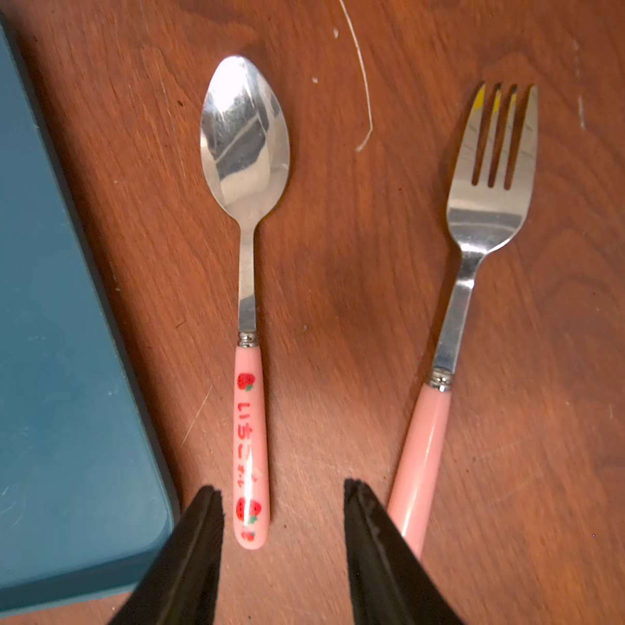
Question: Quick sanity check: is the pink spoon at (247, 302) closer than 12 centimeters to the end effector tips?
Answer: Yes.

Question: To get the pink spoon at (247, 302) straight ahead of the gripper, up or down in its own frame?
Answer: Up.

